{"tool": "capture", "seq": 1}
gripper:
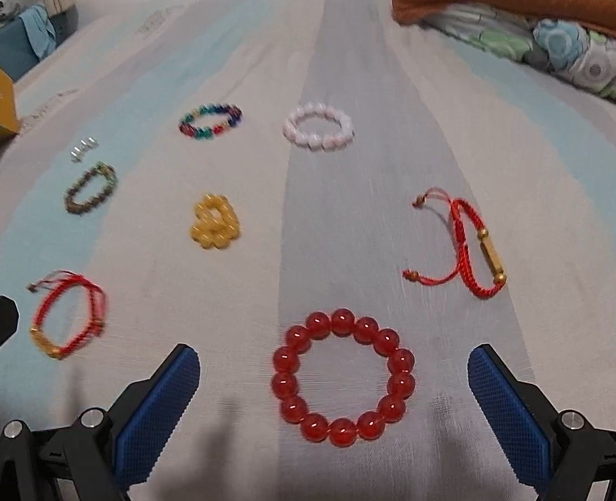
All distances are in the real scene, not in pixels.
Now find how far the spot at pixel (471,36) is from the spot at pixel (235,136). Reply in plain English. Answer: Roughly 68.3 cm in a straight line.
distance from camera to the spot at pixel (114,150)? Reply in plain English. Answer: Around 30.7 cm.
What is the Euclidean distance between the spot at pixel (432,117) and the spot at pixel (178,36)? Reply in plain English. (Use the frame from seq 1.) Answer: It comes to 68.5 cm.
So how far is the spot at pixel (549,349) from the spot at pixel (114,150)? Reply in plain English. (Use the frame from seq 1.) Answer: Just about 42.6 cm.
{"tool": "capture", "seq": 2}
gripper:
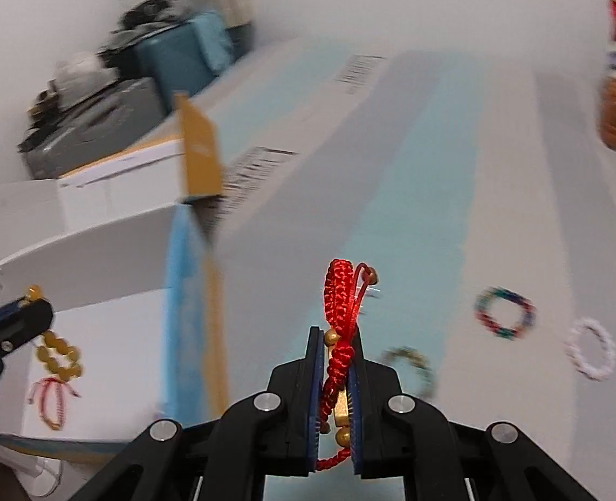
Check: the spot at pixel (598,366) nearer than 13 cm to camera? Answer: Nope.
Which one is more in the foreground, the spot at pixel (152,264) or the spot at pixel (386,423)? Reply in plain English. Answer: The spot at pixel (386,423) is nearer the lens.
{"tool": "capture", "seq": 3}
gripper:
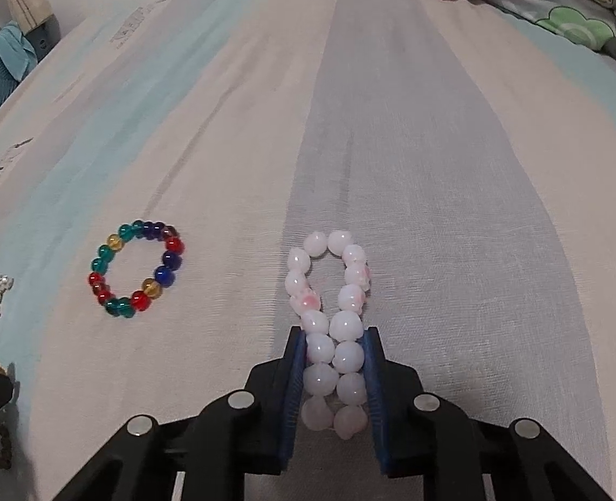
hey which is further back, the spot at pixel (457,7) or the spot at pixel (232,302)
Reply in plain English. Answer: It's the spot at pixel (457,7).
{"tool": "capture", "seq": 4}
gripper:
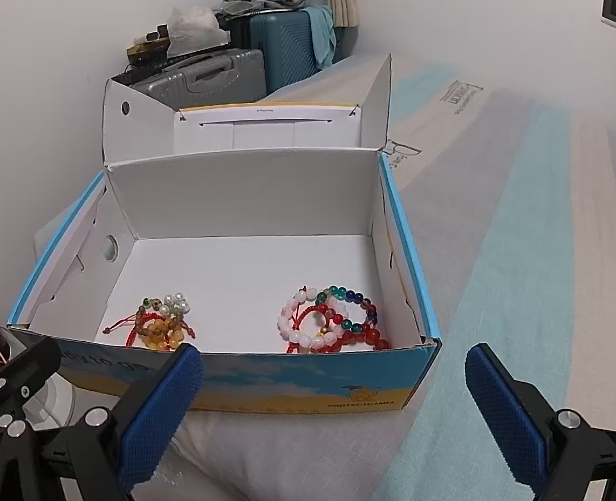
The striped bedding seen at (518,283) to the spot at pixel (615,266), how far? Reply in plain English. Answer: Roughly 22.6 cm.
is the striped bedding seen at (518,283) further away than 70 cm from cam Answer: Nope.
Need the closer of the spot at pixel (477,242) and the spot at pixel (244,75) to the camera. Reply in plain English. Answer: The spot at pixel (477,242) is closer to the camera.
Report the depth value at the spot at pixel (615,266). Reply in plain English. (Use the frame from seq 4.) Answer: Its depth is about 35.8 cm.
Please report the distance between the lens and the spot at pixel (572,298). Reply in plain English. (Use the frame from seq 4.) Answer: 32.3 cm from the camera.
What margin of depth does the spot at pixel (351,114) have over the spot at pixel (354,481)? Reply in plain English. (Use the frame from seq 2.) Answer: 48.4 cm farther.
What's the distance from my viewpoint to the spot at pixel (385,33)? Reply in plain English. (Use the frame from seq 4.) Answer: Maybe 113.4 cm.
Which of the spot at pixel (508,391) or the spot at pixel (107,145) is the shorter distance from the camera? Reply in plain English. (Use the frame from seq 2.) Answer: That's the spot at pixel (508,391).
